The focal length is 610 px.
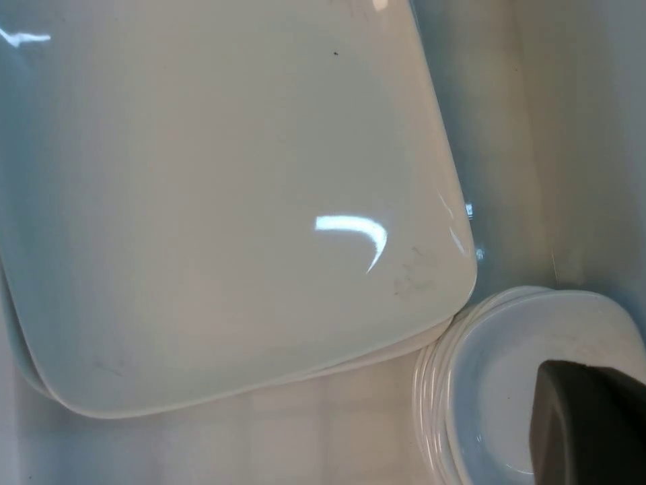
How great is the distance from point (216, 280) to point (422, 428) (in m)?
0.138

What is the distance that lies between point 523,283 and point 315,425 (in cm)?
16.9

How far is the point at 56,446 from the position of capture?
32.5cm

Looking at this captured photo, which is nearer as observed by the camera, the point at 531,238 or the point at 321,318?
the point at 321,318

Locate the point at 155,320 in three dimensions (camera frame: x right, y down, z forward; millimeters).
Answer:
(-86, 40, 317)

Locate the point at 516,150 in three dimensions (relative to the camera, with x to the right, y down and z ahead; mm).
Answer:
(134, -64, 418)

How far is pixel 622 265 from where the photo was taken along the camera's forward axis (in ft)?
1.166

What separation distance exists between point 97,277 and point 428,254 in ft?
0.587

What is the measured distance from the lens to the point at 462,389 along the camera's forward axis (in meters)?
0.318

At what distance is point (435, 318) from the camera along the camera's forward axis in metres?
0.335

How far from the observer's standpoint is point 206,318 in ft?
1.066

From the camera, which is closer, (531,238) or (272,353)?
(272,353)

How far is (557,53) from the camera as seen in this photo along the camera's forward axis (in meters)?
0.394

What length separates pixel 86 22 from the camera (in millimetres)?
327

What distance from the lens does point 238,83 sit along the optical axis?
0.346m

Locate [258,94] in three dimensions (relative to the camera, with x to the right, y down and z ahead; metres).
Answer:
(-0.036, -0.084, 0.348)

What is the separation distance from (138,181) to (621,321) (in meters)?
0.272

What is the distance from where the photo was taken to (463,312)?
34.6 centimetres

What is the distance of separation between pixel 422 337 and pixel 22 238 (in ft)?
0.688

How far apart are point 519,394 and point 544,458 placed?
0.257 metres

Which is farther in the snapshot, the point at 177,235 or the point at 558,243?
the point at 558,243
